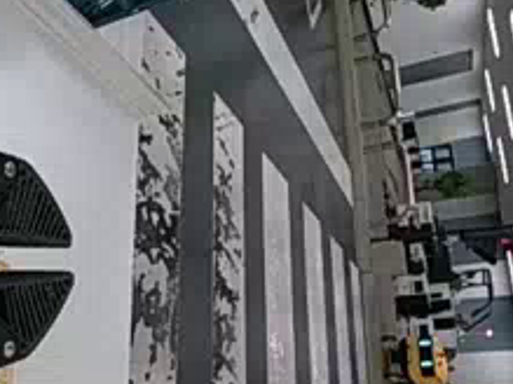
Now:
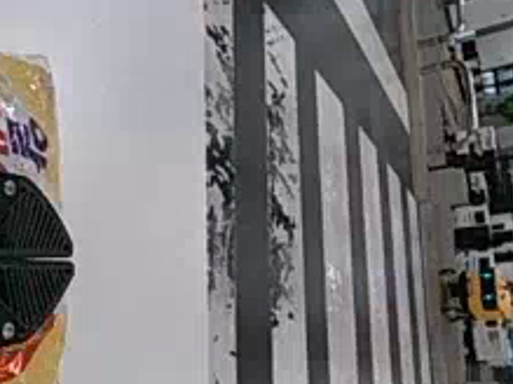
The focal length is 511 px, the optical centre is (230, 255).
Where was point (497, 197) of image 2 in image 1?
[435, 267]
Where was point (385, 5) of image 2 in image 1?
[328, 87]
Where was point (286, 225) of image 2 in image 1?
[230, 298]
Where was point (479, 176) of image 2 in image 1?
[418, 247]
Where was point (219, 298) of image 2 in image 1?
[158, 371]
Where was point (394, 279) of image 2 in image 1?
[336, 347]
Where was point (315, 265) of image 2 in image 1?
[257, 336]
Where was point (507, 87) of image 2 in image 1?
[443, 165]
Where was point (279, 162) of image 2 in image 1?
[225, 238]
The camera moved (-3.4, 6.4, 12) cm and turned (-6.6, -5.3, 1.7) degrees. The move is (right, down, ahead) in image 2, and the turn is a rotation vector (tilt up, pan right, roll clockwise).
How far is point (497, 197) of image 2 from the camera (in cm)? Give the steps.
Match in image 1: (435, 267)
Lens distortion: small
Corrected for the turn = (435, 267) rotated by (6.6, 5.3, -1.7) degrees = (493, 200)
Shift in x = 493 − 497 = -4 px, too small to triangulate
Depth ≈ 884.6 cm
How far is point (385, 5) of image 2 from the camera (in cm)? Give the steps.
Match in image 1: (328, 87)
Lens distortion: small
Corrected for the turn = (328, 87) rotated by (6.6, 5.3, -1.7) degrees = (378, 10)
Shift in x = 378 − 385 = -7 px, too small to triangulate
Depth ≈ 558.7 cm
